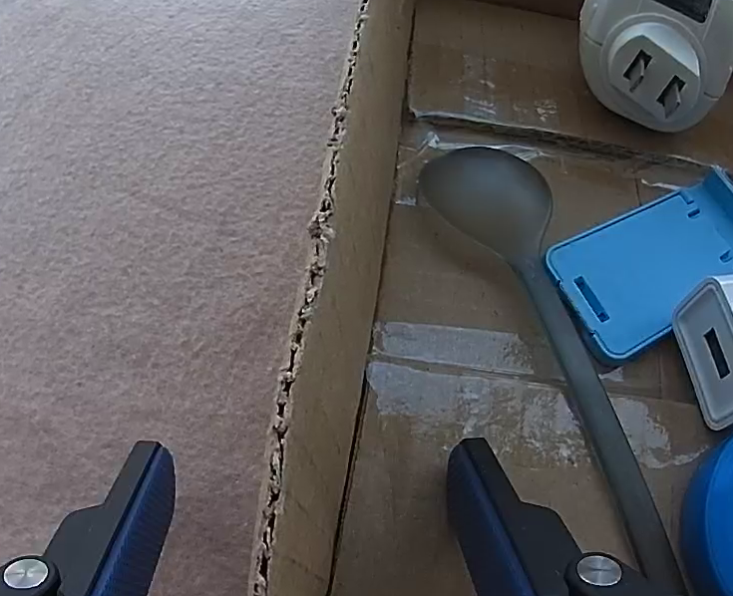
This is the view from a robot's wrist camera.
Estimate the camera's range to pixel (671, 564).
Answer:
11.8 cm.
As seen in the photo, which lies farther from the camera: pixel (597, 302) or pixel (296, 422)?
Answer:
Pixel (597, 302).
Estimate the distance between the camera and pixel (469, 492).
Answer:
10.7 cm.
